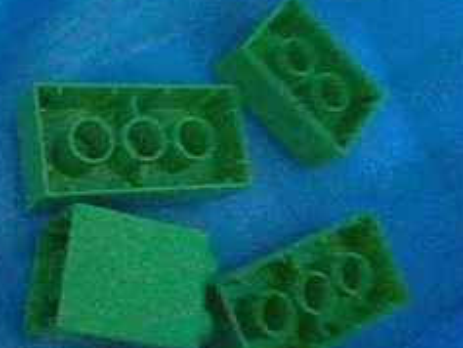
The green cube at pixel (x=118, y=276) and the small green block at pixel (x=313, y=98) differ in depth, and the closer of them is the green cube.
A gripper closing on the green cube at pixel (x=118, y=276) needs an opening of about 3.2 cm.
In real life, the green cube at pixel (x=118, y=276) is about 4.6 cm long.
